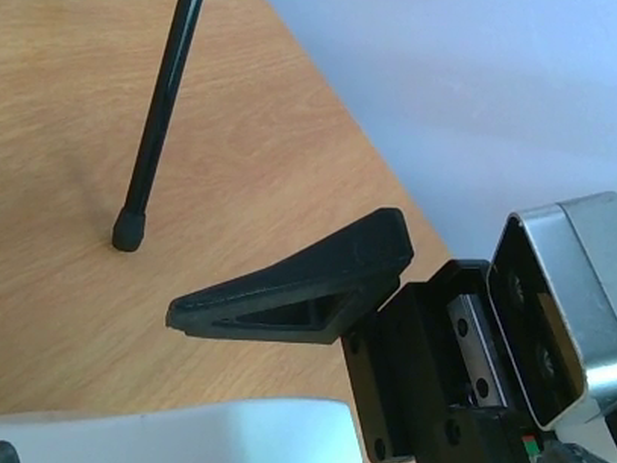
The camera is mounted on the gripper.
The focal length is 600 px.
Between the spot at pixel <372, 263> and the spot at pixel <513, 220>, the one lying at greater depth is the spot at pixel <372, 263>.
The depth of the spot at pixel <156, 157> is 34 centimeters.
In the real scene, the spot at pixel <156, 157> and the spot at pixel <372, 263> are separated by 20 centimeters, point to point.
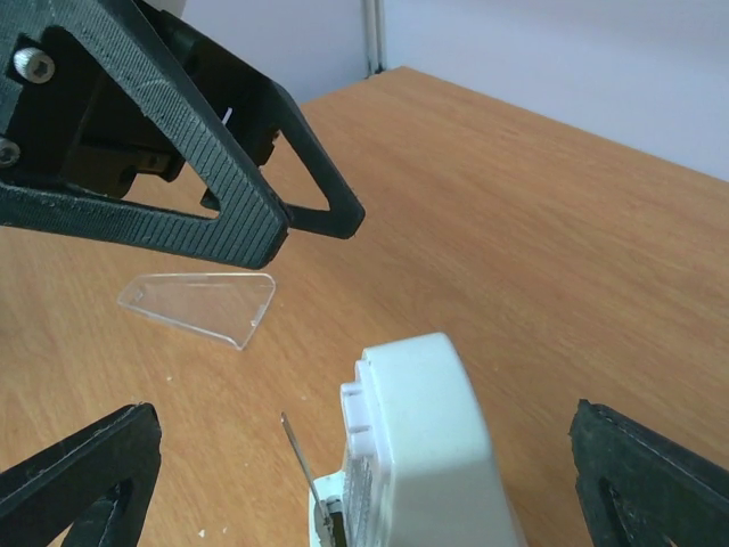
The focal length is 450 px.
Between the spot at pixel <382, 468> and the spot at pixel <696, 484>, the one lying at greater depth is the spot at pixel <382, 468>.
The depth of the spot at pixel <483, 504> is 11 centimeters.
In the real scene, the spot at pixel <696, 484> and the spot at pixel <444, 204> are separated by 45 centimeters, point to point.
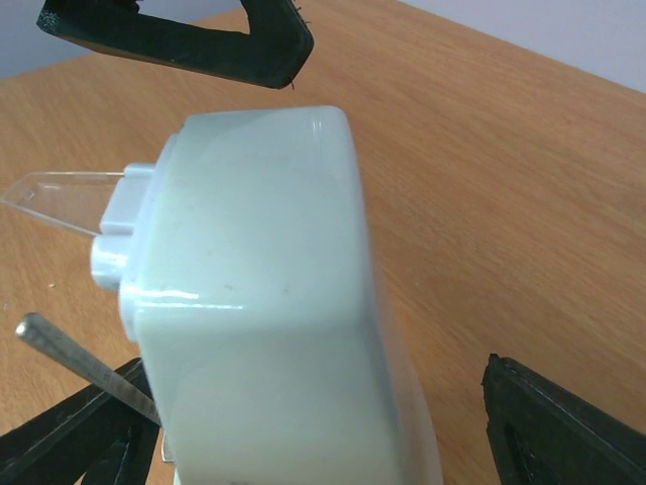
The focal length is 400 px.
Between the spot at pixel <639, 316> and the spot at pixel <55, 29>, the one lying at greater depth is the spot at pixel <639, 316>.
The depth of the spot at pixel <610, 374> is 23 centimeters.
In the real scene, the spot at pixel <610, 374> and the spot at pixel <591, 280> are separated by 7 centimeters, point to point.
